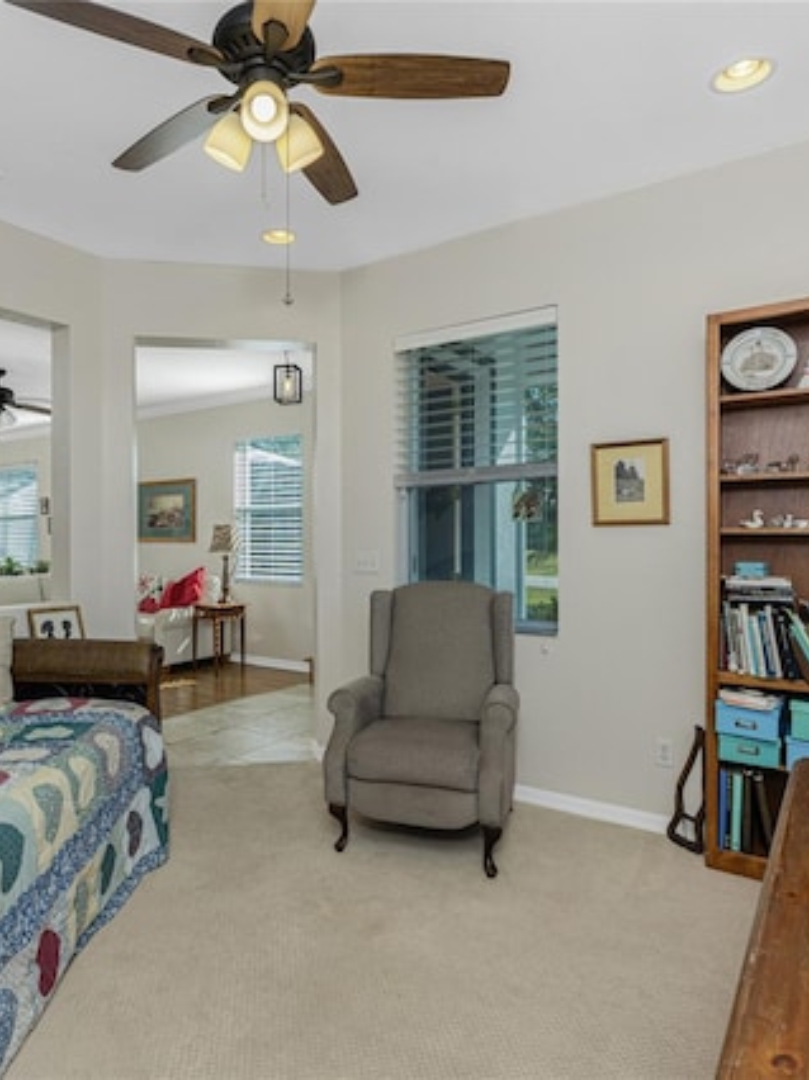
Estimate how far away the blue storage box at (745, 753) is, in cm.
255.3
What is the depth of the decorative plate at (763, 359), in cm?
262.5
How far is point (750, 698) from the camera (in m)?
2.572
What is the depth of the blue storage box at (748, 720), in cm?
255.1
